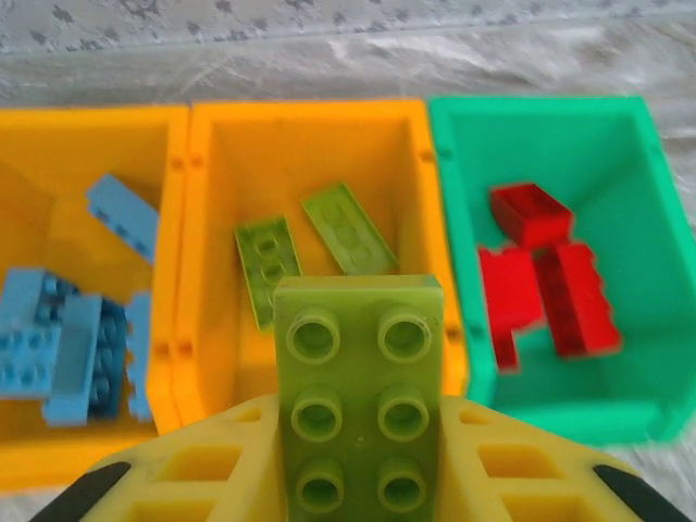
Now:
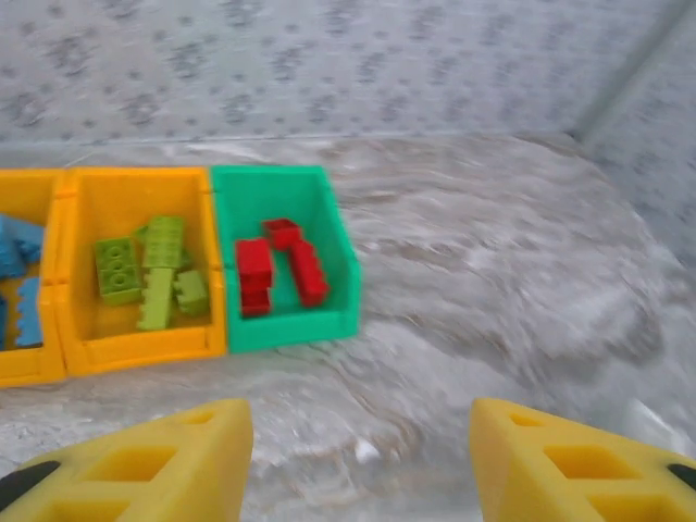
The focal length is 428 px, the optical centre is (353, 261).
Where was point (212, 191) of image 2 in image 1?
[436, 155]
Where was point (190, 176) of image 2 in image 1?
[395, 121]
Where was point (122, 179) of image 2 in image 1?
[278, 124]
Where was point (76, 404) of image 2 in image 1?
hidden
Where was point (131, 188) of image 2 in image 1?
[291, 138]
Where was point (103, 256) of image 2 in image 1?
[248, 249]
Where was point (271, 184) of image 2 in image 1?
[534, 131]
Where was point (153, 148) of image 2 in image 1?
[316, 45]
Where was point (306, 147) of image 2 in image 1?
[556, 40]
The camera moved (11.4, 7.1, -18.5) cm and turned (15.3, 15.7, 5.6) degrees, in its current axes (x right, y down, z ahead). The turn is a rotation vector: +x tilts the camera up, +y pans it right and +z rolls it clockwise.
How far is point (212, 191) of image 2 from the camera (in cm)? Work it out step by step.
Same point in image 1: (436, 155)
Lens distortion: small
Without the rotation = (436, 155) rotated by (-15.3, -15.7, -5.6) degrees = (312, 271)
Disparity in x = 312 - 212 = 100 px
Pixels from centre = 312 - 353 = -41 px
Depth = (focal length * move right - pixels from centre * move ahead) / disparity = (428 * 11.4 - (-41) * (-18.5)) / 100 = (4879.2 - 758.5) / 100 = 4120.7 / 100 = 41.2 cm
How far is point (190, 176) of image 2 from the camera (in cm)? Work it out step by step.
Same point in image 1: (395, 121)
Lens distortion: small
Without the rotation = (395, 121) rotated by (-15.3, -15.7, -5.6) degrees = (269, 242)
Disparity in x = 269 - 190 = 79 px
Pixels from centre = 269 - 353 = -84 px
Depth = (focal length * move right - pixels from centre * move ahead) / disparity = (428 * 11.4 - (-84) * (-18.5)) / 79 = (4879.2 - 1554) / 79 = 3325.2 / 79 = 42.1 cm
